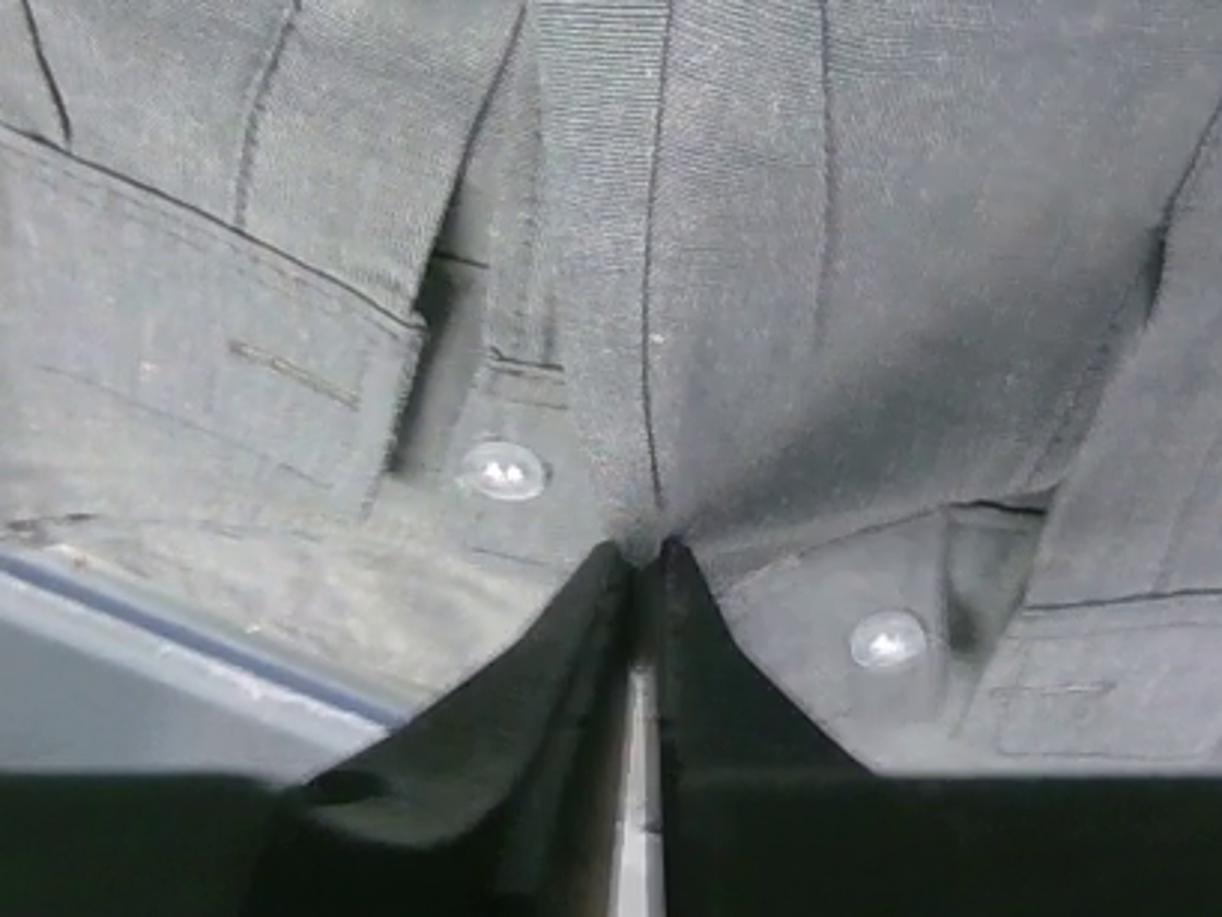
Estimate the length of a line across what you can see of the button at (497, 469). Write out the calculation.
True size ≈ 1.4 cm
Edge pixels: (463, 458), (545, 485)
Size in pixels = sqrt((545 - 463)^2 + (485 - 458)^2) = 86 px
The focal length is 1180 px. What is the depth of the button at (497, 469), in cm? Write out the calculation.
Depth = focal length * true size / size in pixels = 1180 * 1.4 / 86 = 19.2 cm
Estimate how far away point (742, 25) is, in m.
0.113
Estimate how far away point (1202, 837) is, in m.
0.032
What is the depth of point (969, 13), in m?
0.111
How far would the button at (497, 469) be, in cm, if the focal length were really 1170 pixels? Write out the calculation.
Depth = focal length * true size / size in pixels = 1170 * 1.4 / 86 = 19.0 cm
